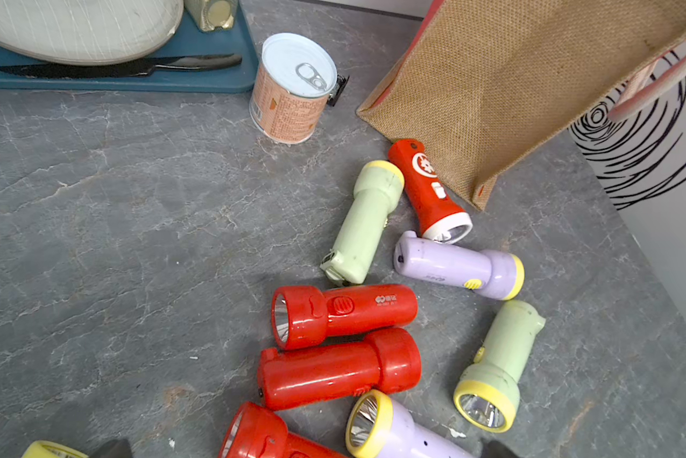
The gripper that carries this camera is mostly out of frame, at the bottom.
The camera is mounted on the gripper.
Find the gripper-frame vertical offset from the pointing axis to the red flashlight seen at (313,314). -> down by 2.8 inches
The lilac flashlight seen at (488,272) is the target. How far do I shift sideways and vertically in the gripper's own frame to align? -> right by 6.9 inches / down by 3.4 inches
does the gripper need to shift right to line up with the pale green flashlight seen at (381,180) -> yes
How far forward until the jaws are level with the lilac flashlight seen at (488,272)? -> 9.3 inches
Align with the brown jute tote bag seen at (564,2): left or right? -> right
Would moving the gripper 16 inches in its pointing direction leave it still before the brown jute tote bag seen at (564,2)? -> no
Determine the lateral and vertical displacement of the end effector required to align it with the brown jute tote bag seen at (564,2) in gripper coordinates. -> right by 8.4 inches / up by 4.8 inches
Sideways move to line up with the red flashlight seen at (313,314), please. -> right by 0.3 inches
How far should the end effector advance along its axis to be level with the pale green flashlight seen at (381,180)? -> 10.6 inches
